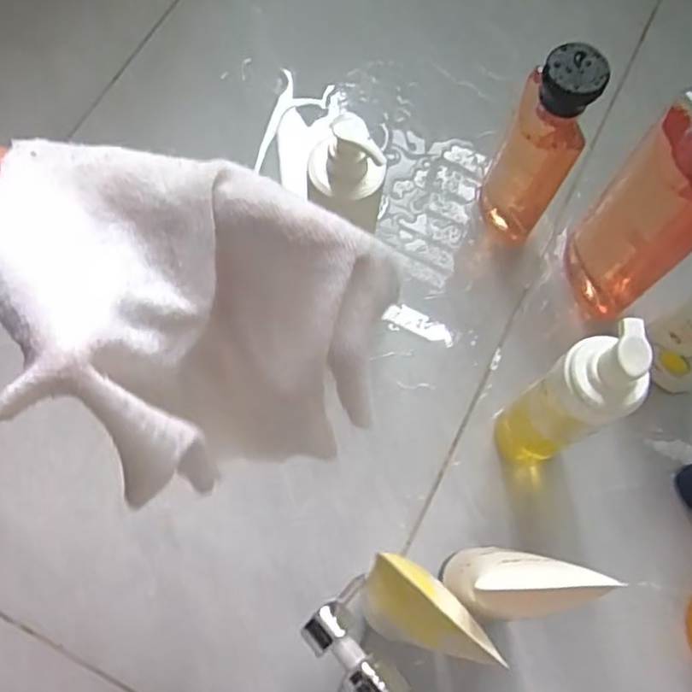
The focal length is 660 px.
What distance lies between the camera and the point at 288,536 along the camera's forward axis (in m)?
0.464

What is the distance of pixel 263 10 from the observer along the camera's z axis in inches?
24.36

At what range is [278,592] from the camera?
0.451m

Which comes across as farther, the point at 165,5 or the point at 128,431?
the point at 165,5

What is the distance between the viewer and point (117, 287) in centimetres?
20.4

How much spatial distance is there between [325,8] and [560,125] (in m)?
0.304

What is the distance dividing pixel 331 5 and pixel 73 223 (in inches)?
20.00

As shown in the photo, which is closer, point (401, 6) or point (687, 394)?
point (687, 394)

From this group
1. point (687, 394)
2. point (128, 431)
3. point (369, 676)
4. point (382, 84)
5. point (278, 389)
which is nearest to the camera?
point (128, 431)

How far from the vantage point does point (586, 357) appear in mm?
349

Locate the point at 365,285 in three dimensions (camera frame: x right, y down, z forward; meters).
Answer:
(0.007, -0.022, 0.239)

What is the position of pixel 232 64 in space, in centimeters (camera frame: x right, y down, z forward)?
(-10.2, -25.4, 59.8)

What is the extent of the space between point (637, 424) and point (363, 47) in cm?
40.5

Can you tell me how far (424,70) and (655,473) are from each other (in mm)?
398

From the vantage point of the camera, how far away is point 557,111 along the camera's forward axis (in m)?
0.420

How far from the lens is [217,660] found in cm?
43.6

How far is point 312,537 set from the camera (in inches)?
18.30

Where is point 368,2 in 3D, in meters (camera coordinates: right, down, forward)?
(0.021, -0.322, 0.621)

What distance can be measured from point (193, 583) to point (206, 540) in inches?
1.14

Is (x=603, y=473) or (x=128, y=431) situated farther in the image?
(x=603, y=473)

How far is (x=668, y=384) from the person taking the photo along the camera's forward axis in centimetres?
50.1

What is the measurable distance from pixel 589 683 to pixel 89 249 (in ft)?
1.389

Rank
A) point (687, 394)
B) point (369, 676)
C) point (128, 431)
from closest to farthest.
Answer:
point (128, 431)
point (369, 676)
point (687, 394)
